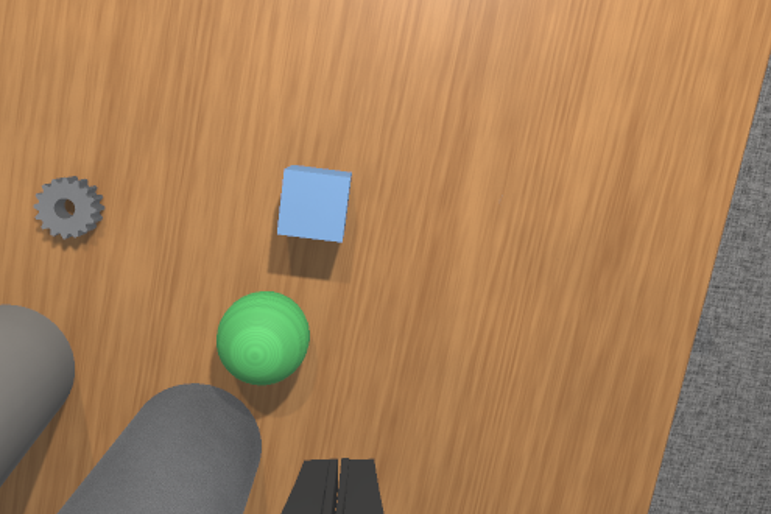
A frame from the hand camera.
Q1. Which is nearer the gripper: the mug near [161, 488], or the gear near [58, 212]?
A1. The mug.

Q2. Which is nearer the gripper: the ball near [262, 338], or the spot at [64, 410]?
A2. The ball near [262, 338].

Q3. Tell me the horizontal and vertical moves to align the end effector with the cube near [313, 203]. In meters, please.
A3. 0.019 metres to the left and 0.046 metres up.

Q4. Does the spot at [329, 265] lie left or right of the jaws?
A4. Left.

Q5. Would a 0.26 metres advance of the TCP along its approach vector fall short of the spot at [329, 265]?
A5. No.

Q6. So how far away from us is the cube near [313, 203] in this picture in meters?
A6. ~0.257 metres.

